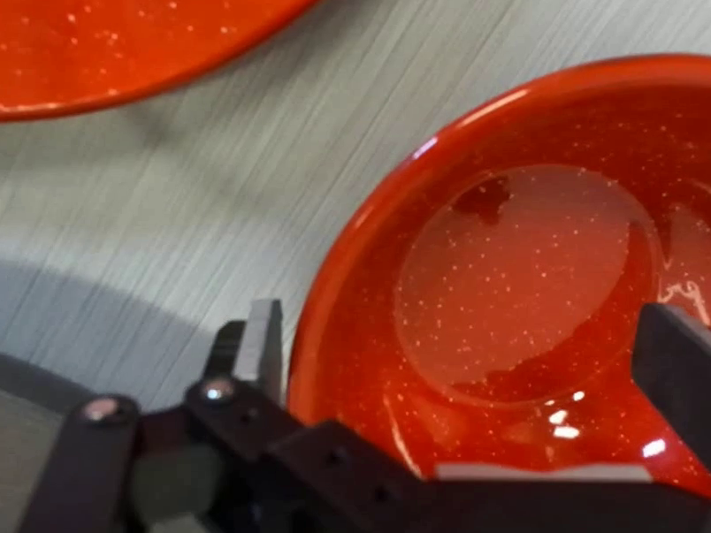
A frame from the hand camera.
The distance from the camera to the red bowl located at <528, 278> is 21.8 centimetres.
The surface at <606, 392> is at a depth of 23.4 centimetres.
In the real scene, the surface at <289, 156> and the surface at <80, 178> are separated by 6.1 centimetres, point to point.
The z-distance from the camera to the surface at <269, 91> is 18.3 centimetres.
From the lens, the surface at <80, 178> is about 18.6 centimetres away.
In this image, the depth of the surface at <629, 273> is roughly 22.3 centimetres.
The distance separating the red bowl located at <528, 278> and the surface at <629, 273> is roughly 3.5 centimetres.
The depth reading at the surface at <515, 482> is 9.9 centimetres.
